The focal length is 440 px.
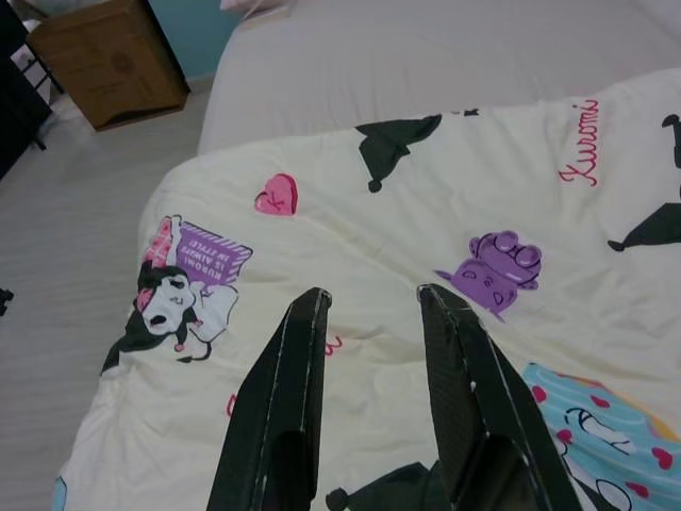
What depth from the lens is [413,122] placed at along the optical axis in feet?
2.055

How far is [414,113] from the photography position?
74.5 cm

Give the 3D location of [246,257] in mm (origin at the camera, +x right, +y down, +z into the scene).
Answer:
(-119, 4, 529)

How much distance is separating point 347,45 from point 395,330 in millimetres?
710

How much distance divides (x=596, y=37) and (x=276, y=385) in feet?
3.383

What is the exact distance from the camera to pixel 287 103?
2.640 ft

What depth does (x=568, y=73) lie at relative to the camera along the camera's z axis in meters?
0.790

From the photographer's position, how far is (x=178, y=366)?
448 millimetres

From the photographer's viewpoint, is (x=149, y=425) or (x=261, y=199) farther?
(x=261, y=199)

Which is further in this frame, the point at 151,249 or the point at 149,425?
the point at 151,249

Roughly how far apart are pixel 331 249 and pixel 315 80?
0.462 meters

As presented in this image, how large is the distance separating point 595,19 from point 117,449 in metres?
1.096

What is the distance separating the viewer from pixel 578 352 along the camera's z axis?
418 mm

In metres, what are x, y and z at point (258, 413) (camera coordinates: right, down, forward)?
(-0.014, 0.026, 0.071)

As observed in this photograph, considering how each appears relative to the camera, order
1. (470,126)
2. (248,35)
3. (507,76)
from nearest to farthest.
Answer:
(470,126), (507,76), (248,35)

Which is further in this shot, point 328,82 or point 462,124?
point 328,82

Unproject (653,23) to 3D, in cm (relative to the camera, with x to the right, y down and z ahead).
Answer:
(60.1, -44.7, 84.9)

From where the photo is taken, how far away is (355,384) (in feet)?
1.395

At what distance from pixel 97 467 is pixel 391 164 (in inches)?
18.71

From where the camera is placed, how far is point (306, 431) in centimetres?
7.0

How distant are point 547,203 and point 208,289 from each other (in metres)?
0.426

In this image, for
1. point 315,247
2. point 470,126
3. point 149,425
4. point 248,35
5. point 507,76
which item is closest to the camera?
point 149,425

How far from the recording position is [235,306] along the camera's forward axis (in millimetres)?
487
